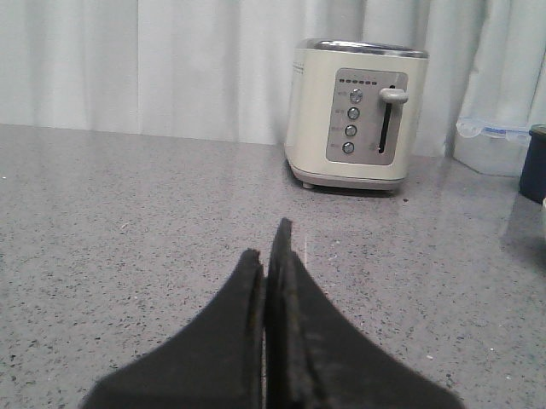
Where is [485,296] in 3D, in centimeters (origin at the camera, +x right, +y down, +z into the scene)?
(16.2, 8.5, 32.3)

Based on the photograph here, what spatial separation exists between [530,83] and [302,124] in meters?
0.483

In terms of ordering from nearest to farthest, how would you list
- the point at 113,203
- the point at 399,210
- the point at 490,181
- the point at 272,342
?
the point at 272,342 → the point at 113,203 → the point at 399,210 → the point at 490,181

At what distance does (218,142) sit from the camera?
756 mm

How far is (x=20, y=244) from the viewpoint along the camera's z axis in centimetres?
34.2

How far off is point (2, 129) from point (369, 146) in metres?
0.616

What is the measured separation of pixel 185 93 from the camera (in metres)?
0.740

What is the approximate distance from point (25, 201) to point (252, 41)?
44.6cm

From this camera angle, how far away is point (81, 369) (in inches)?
8.69

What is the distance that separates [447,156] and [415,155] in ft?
0.204

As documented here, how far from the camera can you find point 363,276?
33.6 cm

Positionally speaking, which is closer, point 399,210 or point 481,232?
point 481,232

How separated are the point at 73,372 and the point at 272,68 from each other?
60.6 centimetres

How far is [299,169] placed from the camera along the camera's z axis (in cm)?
52.6

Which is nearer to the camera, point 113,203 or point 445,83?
point 113,203

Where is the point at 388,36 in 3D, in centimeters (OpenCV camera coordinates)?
(19.7, -25.6, 72.1)

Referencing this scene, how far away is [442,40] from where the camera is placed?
701 millimetres

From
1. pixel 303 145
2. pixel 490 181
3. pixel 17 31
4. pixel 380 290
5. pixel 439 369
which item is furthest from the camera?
pixel 17 31

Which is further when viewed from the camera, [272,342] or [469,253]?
[469,253]

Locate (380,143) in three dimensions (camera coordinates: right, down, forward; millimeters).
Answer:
(126, -50, 498)

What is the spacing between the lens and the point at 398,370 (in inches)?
2.62

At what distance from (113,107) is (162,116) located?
0.284 ft

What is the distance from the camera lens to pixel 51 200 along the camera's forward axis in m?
0.436
